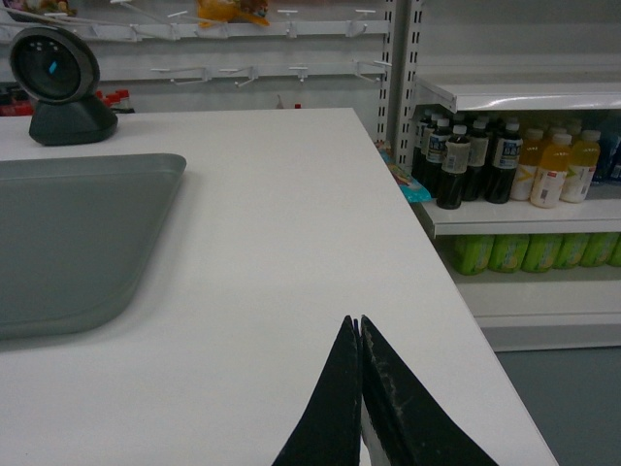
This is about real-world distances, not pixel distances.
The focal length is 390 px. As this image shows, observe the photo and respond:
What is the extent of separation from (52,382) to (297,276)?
0.15 meters

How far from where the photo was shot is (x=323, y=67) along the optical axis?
1175 millimetres

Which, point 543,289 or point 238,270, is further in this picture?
point 543,289

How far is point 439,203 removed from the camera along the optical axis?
1.12m

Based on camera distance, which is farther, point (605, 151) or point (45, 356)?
point (605, 151)

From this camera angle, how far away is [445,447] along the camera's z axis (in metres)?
0.06

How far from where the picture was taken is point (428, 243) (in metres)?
0.30

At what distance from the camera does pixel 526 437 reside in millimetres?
166

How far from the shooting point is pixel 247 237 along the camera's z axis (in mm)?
314

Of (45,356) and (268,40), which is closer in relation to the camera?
(45,356)

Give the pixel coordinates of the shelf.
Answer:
(523, 98)

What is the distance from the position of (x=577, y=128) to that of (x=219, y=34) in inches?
41.42

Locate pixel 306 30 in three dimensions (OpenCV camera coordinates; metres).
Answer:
(-0.036, -0.602, 1.112)

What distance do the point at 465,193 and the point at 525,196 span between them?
0.18m

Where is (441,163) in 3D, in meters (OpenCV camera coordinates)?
(0.347, -0.214, 1.090)

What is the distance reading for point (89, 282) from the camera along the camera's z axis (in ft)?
0.85

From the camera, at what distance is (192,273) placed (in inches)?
10.66

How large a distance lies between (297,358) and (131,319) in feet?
0.34
